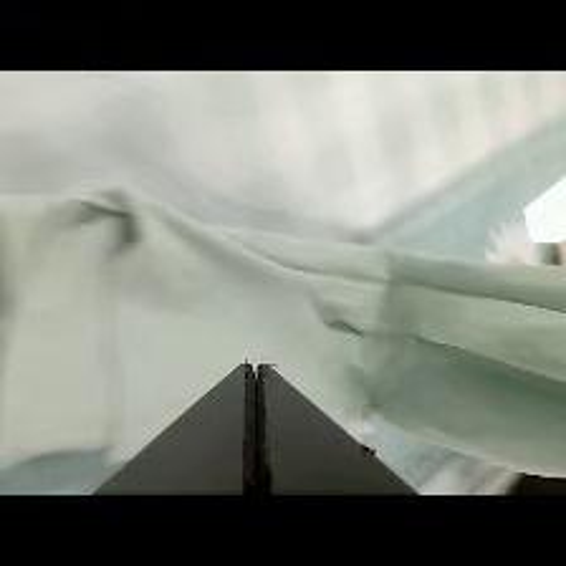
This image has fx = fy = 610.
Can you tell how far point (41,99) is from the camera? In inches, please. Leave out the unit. 13.4
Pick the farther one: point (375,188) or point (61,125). point (375,188)
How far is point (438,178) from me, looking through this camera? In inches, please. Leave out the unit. 22.5
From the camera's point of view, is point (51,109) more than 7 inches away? Yes.
